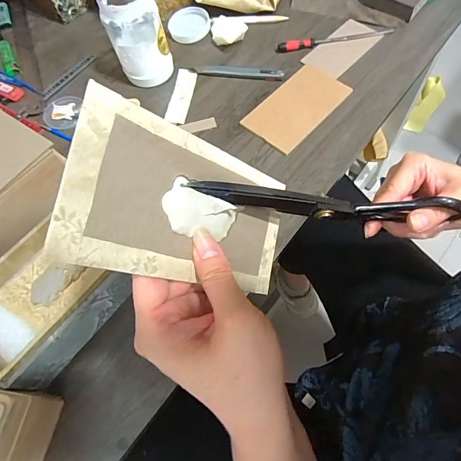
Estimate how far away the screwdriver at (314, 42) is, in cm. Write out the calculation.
Edges: (277, 48), (392, 29)
Real size across the view: about 19.6 cm
Size in pixels = sqrt((392 - 277)^2 + (48 - 29)^2) = 117 px
Focal length: about 350 px
Depth = focal length * real size / size in pixels = 350 * 19.6 / 117 = 58.6 cm
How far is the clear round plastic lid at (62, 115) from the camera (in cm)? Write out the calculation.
Edges: (42, 112), (79, 112)
Real size across the view: about 5.6 cm
Size in pixels = 79 - 42 = 37 px
Depth = focal length * real size / size in pixels = 350 * 5.6 / 37 = 53.0 cm
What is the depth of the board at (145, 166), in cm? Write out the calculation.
Edges: (64, 167), (279, 225)
Real size across the view: about 14.0 cm
Size in pixels = sqrt((279 - 64)^2 + (225 - 167)^2) = 223 px
Depth = focal length * real size / size in pixels = 350 * 14.0 / 223 = 22.0 cm
